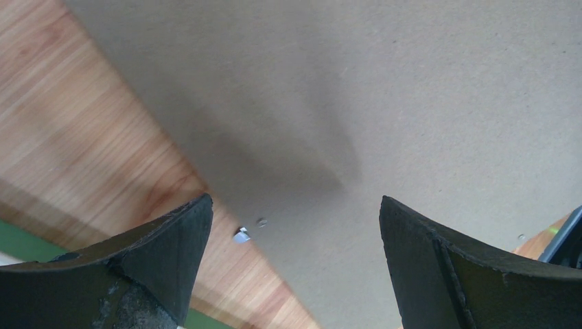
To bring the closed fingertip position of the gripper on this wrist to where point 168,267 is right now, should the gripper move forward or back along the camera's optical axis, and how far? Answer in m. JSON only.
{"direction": "back", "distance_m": 0.050}

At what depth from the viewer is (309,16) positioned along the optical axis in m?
0.131

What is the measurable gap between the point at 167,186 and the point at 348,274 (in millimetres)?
133

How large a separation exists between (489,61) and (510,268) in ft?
0.476

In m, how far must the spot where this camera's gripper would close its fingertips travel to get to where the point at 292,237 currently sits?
0.036

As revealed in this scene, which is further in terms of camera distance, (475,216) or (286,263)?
(475,216)

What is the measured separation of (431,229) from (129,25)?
13.8 centimetres

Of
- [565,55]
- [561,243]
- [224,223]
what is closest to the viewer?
[224,223]

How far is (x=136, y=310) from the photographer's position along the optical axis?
3.14 inches

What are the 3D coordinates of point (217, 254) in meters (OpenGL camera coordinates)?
(-0.043, -0.048, -0.162)

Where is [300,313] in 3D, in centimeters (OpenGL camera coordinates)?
(0.3, -9.9, -20.0)

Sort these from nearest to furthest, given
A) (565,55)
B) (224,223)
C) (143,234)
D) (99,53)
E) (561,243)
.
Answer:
(143,234), (99,53), (224,223), (565,55), (561,243)

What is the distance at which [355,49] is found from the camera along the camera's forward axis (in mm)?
142

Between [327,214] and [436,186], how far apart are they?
0.247 ft

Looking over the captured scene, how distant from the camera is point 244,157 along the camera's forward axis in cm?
15.0

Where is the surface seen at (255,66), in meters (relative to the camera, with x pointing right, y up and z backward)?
(-0.018, 0.046, -0.134)

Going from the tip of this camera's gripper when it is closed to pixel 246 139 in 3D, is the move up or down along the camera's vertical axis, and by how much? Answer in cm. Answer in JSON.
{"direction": "up", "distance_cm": 3.1}

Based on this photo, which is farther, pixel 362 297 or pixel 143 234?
pixel 362 297

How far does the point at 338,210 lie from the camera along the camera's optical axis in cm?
17.7

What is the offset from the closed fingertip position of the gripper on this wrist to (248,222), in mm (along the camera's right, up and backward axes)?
(-25, -13, -15)

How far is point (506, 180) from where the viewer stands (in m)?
0.205

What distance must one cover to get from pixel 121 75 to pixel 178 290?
9.0 centimetres

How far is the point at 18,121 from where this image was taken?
111mm

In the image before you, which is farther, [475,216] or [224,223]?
[475,216]

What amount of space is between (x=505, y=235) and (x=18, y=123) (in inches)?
11.79

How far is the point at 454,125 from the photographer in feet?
0.579

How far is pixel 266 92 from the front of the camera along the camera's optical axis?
13.9 centimetres
